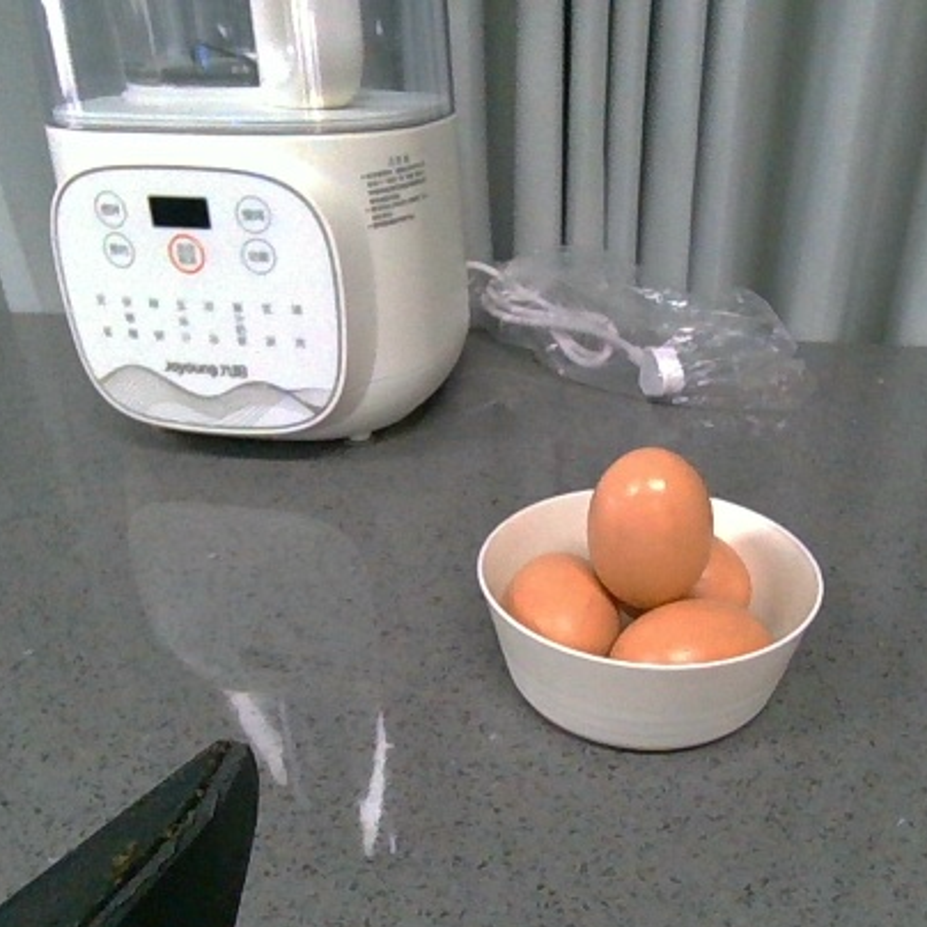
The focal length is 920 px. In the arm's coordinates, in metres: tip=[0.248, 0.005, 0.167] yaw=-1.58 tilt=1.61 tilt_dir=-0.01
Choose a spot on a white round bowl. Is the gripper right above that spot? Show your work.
White round bowl: at (645, 703)
Spot straight below the gripper: below the picture
Error right in the picture ≈ 0.023 m
Error up in the picture ≈ 0.151 m
Picture right, in the arm's axes = (cos(yaw), sin(yaw)) = (cos(-1.58), sin(-1.58)) = (-0.009, -1.000)
Picture up, in the arm's axes = (-sin(yaw), cos(yaw)) = (1.000, -0.009)
Move = error right × picture right + error up × picture up = 0.023 × (-0.009, -1.000) + 0.151 × (1.000, -0.009) = (0.151, -0.024) m
Goal = tip + move = (0.248, 0.005) + (0.151, -0.024) = (0.399, -0.019) m
Length of the move = √(0.151² + (-0.024)²) = 0.153 m
Lined up (within 0.02 m)? 0.153 ≥ 0.02, so no
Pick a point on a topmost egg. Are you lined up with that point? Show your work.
Topmost egg: at (650, 524)
Spot straight below the gripper: below the picture
Error right in the picture ≈ 0.026 m
Error up in the picture ≈ 0.189 m
Picture right, in the arm's axes = (cos(yaw), sin(yaw)) = (cos(-1.58), sin(-1.58)) = (-0.009, -1.000)
Picture up, in the arm's axes = (-sin(yaw), cos(yaw)) = (1.000, -0.009)
Move = error right × picture right + error up × picture up = 0.026 × (-0.009, -1.000) + 0.189 × (1.000, -0.009) = (0.189, -0.028) m
Goal = tip + move = (0.248, 0.005) + (0.189, -0.028) = (0.437, -0.023) m
Length of the move = √(0.189² + (-0.028)²) = 0.191 m
Lined up (within 0.02 m)? 0.191 ≥ 0.02, so no
